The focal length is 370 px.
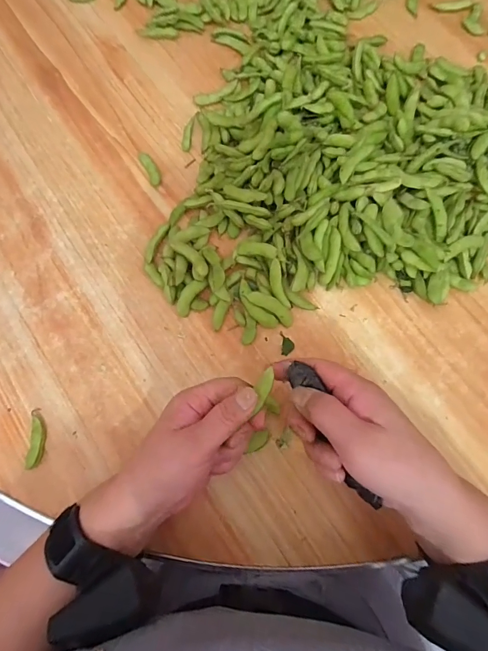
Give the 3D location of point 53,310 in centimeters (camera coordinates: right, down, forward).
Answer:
(-20.0, -1.6, 38.2)

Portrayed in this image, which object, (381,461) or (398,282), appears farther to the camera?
(398,282)

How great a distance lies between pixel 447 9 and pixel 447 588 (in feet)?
2.15

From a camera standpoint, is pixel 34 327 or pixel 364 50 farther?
pixel 364 50

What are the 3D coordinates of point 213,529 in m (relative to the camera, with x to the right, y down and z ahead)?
(-0.027, 0.179, 0.321)

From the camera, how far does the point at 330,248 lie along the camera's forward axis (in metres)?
0.37

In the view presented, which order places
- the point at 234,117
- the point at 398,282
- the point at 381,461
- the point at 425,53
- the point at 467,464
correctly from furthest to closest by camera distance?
the point at 425,53 > the point at 234,117 > the point at 398,282 > the point at 467,464 > the point at 381,461

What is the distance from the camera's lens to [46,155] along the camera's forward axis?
1.435 ft

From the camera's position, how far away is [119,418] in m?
0.35

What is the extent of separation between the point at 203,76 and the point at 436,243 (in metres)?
0.35

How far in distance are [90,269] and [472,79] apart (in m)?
0.51

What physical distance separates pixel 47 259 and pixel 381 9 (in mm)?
542

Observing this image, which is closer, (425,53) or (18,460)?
(18,460)

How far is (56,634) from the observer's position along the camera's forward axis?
234mm

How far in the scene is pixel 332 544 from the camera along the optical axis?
317mm

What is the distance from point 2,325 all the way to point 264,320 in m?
0.27

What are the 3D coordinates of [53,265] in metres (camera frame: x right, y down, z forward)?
(-0.207, -0.066, 0.398)

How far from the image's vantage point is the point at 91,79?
1.552ft

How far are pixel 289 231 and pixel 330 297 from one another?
79 millimetres

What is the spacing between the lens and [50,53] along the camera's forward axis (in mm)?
485

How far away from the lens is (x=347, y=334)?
36.7 cm

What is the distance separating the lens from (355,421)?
23.0cm

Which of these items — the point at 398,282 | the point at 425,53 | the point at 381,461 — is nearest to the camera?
the point at 381,461
